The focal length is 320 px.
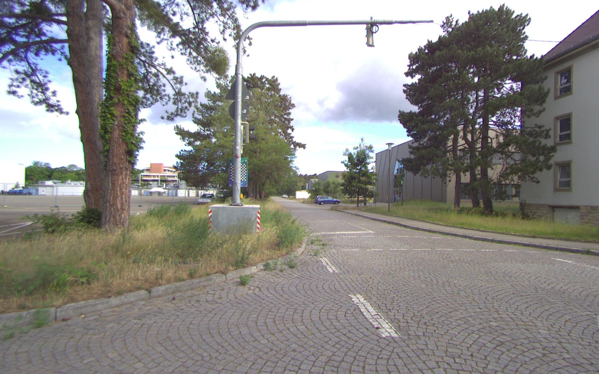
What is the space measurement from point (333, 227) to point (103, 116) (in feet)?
31.8

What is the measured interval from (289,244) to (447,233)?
338 inches

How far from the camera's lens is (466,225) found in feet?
49.8

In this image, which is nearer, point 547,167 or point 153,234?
point 153,234

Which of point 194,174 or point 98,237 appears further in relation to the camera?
point 194,174

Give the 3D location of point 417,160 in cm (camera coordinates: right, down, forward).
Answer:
(977, -209, 2638)

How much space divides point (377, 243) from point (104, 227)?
25.3 ft

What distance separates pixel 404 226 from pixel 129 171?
1250 centimetres

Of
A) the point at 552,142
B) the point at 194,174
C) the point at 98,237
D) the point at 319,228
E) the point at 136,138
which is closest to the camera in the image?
the point at 98,237

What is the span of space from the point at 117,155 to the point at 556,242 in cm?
1439

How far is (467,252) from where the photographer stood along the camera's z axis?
8504 millimetres

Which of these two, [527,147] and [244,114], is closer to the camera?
[244,114]

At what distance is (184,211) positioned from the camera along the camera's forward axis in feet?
41.7

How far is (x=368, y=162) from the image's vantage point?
3698 cm

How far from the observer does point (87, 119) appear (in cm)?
911

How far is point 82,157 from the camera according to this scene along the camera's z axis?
9.30 metres

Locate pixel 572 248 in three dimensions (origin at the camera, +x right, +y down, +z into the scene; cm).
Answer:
(908, 198, 1049)

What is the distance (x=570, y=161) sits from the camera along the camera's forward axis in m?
23.5

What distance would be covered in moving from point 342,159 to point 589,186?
22.6 metres

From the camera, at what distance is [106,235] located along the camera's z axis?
8346 millimetres

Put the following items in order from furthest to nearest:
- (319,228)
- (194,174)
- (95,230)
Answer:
(194,174), (319,228), (95,230)

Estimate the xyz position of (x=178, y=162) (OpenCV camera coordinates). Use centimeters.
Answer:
(-1695, -334, 4514)

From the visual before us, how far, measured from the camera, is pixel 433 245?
9562 millimetres
